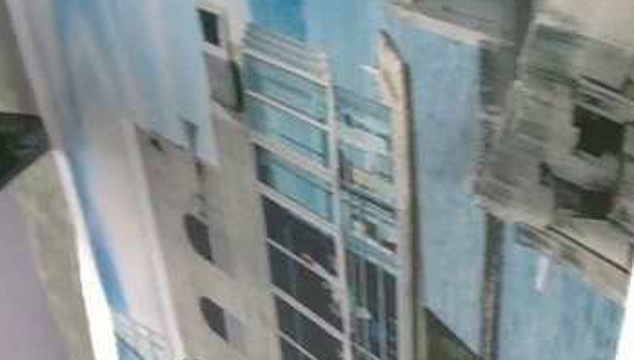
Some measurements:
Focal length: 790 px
<question>What's the camera depth reading for the spot at pixel x=531, y=104?
(A) 24.9 inches
(B) 15.2 inches
(C) 5.7 inches
(D) 9.3 inches</question>
<answer>(C) 5.7 inches</answer>
<question>Let me know the depth of the spot at pixel x=631, y=111.
(A) 2.3 inches
(B) 0.5 inches
(C) 1.1 inches
(D) 5.0 inches</question>
<answer>(D) 5.0 inches</answer>
<question>Please report the distance between the lens and the spot at pixel x=349, y=279.
(A) 4.4 inches
(B) 8.5 inches</question>
<answer>(B) 8.5 inches</answer>
<question>Please identify which of the spot at pixel x=358, y=340 and the spot at pixel x=587, y=348 is nearest the camera.
(A) the spot at pixel x=587, y=348
(B) the spot at pixel x=358, y=340</question>
<answer>(A) the spot at pixel x=587, y=348</answer>
<question>Can you tell if the spot at pixel x=251, y=71 is more than 20 inches away from the camera?
(A) No
(B) Yes</question>
<answer>(A) No</answer>
<question>Estimate the distance between the camera and the spot at pixel x=304, y=97.
(A) 3.1 inches
(B) 12.9 inches
(C) 8.0 inches
(D) 5.0 inches</question>
<answer>(C) 8.0 inches</answer>
